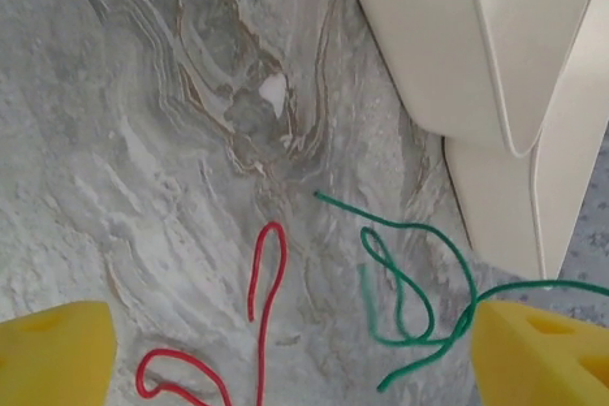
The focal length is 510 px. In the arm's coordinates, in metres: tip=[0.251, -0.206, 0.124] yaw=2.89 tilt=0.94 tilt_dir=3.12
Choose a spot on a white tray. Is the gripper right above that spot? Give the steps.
White tray: pixel (476, 25)
Going straight down, the gripper lands at: (8, 197)
Offset right in the image ≈ 0.185 m
Offset up in the image ≈ 0.047 m
Image right, in the arm's axes = (cos(yaw), sin(yaw)) = (cos(2.89), sin(2.89)) = (-0.969, 0.249)
Image up, in the arm's axes = (-sin(yaw), cos(yaw)) = (-0.249, -0.969)
Move = offset right × image right + offset up × image up = 0.185 × (-0.969, 0.249) + 0.047 × (-0.249, -0.969) = (-0.191, 0.001) m
New position = tip + move = (0.251, -0.206) + (-0.191, 0.001) = (0.060, -0.205) m
Length of the move = √((-0.191)² + 0.001²) = 0.191 m
Lined up (within 0.02 m)? 0.191 ≥ 0.02, so no
